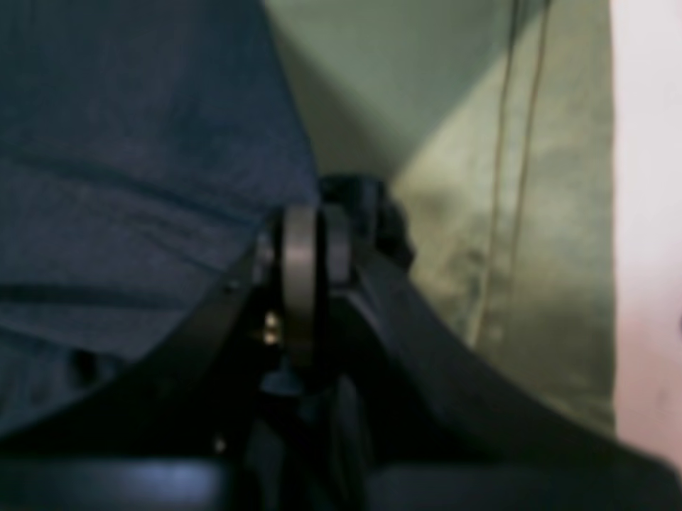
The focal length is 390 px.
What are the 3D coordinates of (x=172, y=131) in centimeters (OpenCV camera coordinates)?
(-6.9, -5.0, 15.3)

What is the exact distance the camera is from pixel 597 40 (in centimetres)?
17.9

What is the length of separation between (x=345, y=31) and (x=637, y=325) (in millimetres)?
179

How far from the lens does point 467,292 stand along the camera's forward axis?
0.557 ft

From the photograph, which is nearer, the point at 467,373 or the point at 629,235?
the point at 467,373

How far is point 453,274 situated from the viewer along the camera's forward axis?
0.557ft

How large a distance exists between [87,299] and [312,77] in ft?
0.428

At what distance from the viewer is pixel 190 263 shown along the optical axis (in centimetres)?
14.4

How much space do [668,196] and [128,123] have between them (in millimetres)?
232

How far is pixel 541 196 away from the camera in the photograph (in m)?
0.175

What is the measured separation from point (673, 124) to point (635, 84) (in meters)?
0.024

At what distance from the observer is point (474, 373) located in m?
0.062

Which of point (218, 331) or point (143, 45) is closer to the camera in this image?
point (218, 331)

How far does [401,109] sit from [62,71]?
0.145 metres

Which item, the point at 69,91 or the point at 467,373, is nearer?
the point at 467,373

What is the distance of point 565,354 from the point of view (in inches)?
6.77

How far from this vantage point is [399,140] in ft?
0.560

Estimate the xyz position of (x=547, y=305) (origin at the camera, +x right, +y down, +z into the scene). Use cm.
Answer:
(8.7, 2.1, 17.2)

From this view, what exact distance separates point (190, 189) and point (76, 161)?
5.0 cm

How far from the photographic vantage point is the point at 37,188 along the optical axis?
0.486 ft

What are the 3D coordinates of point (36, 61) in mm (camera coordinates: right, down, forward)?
(-130, -83, 155)
